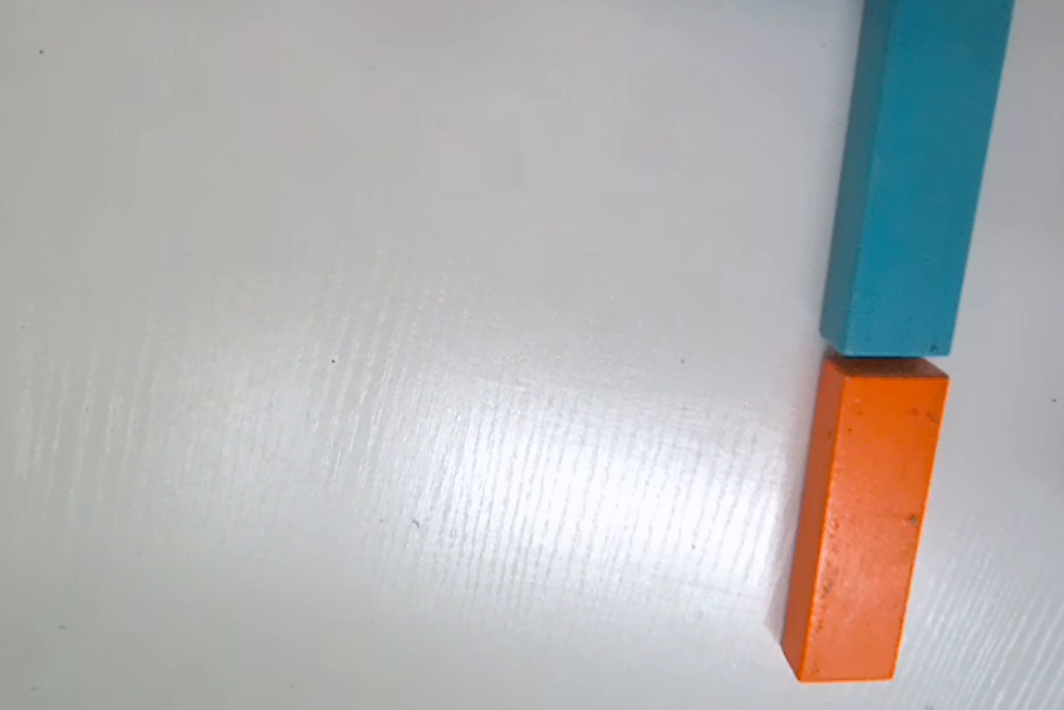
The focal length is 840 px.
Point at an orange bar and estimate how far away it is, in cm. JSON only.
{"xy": [868, 450], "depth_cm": 22.3}
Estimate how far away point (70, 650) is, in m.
0.24
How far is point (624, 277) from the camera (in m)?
0.22
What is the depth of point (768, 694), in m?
0.26
